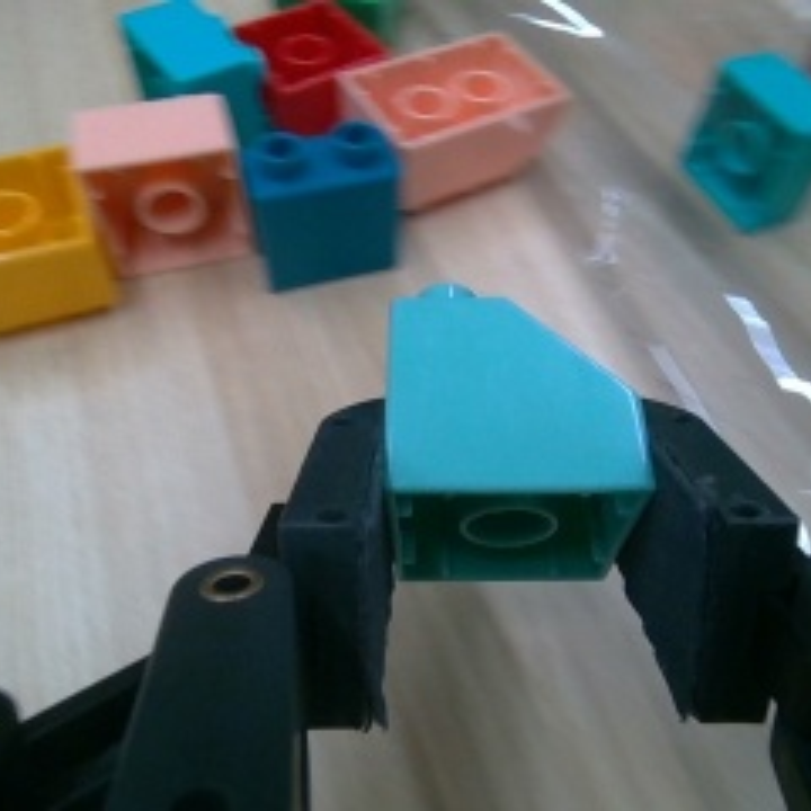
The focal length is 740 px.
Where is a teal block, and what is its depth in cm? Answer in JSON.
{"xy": [518, 444], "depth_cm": 7.4}
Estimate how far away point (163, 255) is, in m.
0.168
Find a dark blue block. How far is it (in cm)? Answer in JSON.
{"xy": [322, 177], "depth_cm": 15.1}
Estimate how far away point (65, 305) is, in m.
0.155
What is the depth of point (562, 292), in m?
0.176
